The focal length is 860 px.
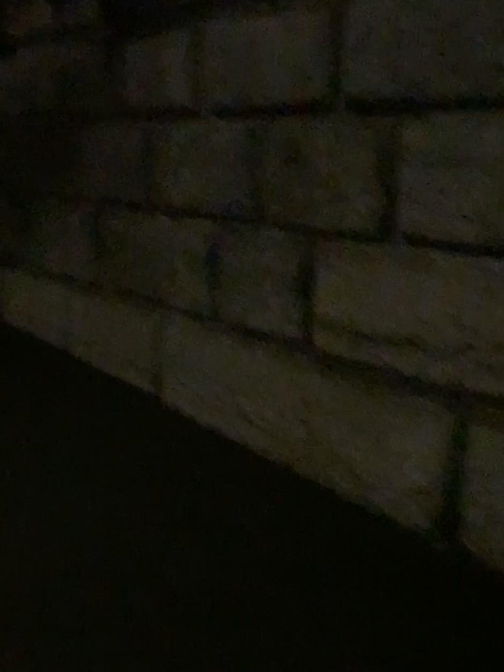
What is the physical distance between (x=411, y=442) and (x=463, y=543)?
0.38 metres

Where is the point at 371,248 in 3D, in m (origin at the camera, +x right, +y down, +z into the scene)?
(0.42, -0.31, 3.02)

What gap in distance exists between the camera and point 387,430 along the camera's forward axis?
3037 millimetres

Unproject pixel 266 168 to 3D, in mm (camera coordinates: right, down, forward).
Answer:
(60, -678, 3464)

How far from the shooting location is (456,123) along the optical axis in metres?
2.66

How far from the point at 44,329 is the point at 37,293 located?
0.70ft

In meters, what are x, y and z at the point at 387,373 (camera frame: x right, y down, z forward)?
(0.48, 0.13, 3.01)

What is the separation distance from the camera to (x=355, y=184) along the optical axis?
9.99ft

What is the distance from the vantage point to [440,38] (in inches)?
105

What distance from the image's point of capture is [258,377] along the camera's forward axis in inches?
141

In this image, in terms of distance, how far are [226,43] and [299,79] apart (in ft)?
1.64

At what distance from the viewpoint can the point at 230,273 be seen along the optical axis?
3725 millimetres

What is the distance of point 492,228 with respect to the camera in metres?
2.61

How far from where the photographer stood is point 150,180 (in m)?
4.09

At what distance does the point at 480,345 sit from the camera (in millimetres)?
2688
